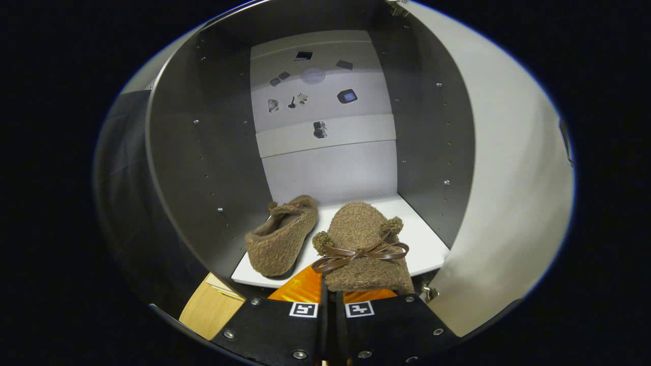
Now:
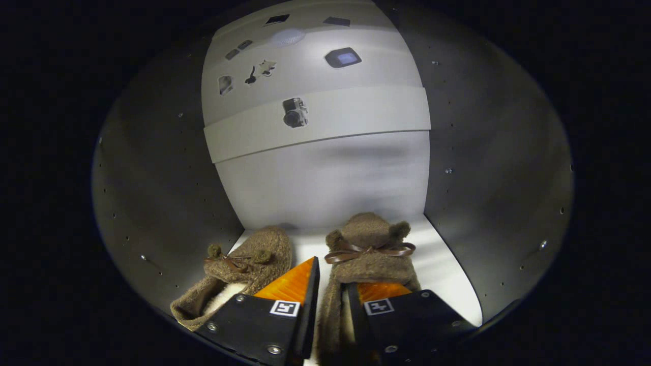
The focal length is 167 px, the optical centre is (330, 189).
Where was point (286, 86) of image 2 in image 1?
[314, 112]
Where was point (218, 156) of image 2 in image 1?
[267, 153]
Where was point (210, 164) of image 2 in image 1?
[259, 158]
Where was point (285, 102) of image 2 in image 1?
[314, 123]
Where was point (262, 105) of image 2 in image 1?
[300, 123]
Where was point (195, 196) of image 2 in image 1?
[251, 176]
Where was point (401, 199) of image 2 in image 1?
[382, 182]
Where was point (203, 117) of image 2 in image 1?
[254, 125]
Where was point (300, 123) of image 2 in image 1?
[323, 136]
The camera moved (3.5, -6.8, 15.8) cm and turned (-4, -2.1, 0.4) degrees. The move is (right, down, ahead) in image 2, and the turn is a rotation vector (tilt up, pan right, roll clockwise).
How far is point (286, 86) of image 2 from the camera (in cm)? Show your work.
In image 1: (314, 112)
Lens distortion: too large to triangulate
Depth ≈ 17.5 cm
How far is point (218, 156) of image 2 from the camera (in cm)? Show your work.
In image 1: (267, 153)
Lens distortion: too large to triangulate
Depth ≈ 21.9 cm
